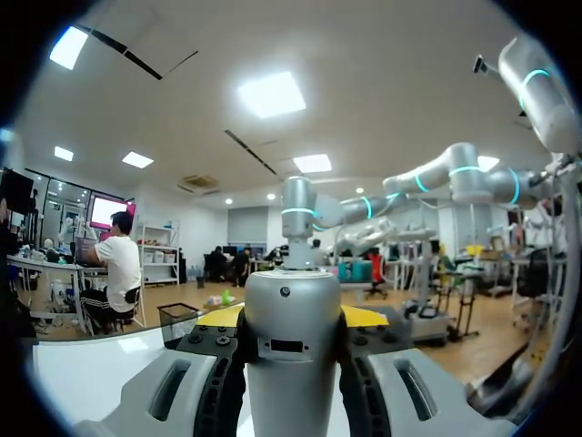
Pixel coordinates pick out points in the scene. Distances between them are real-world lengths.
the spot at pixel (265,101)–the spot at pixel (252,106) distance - 0.18 meters
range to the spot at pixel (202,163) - 3.26 meters
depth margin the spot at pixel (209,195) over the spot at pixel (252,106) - 3.19 meters
